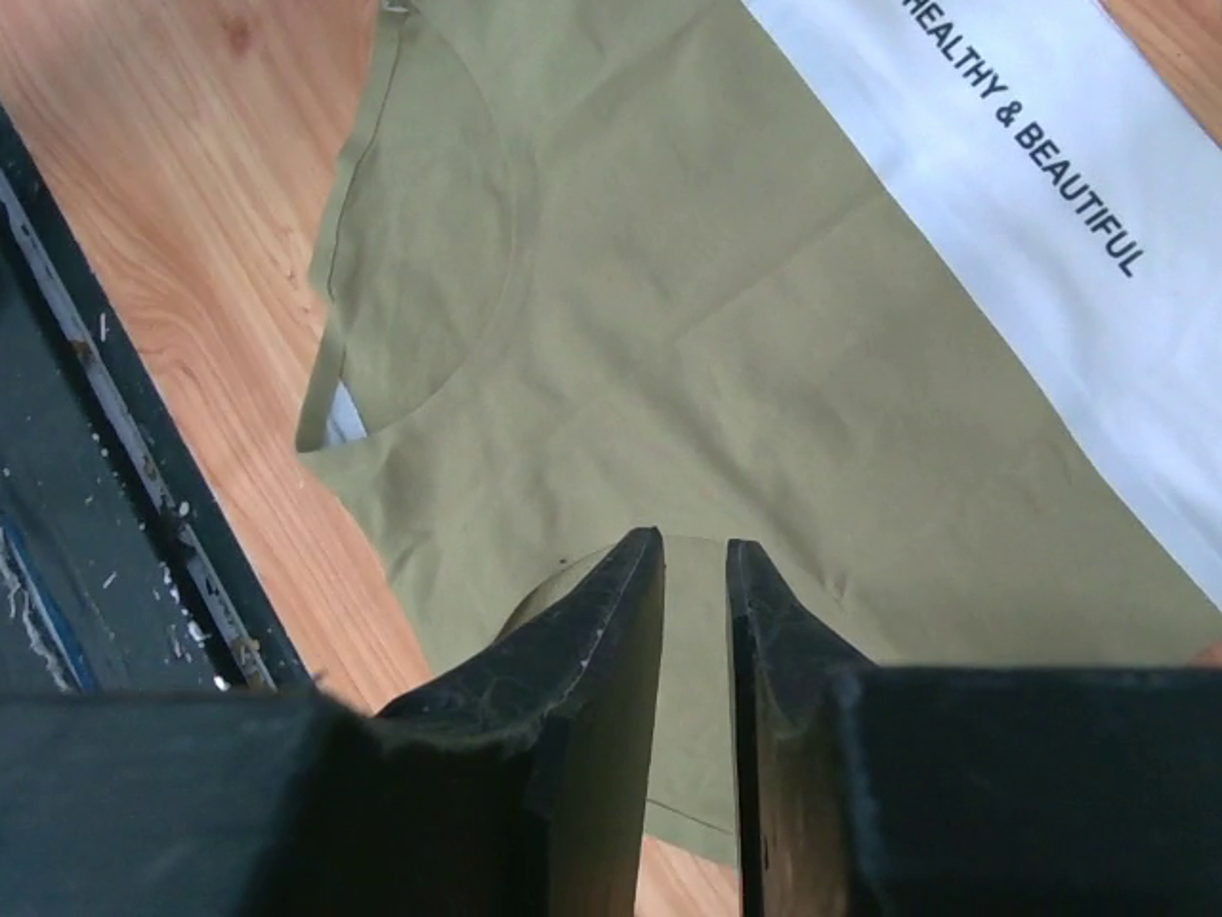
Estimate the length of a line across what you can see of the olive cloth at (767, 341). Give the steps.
True span ≈ 28.5 cm
Opposite edges: (380, 552), (1186, 114)
Apparent span = √((1186 - 380)² + (552 - 114)²) = 917 px
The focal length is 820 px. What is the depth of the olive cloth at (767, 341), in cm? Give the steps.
Distance from the camera = focal length × true span / apparent span = 820 × 28.5 / 917 = 25.5 cm
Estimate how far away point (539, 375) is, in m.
0.273
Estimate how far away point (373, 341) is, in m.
0.295
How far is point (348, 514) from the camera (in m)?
0.298
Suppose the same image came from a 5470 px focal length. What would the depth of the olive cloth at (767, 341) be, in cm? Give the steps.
Distance from the camera = focal length × true span / apparent span = 5470 × 28.5 / 917 = 170.0 cm
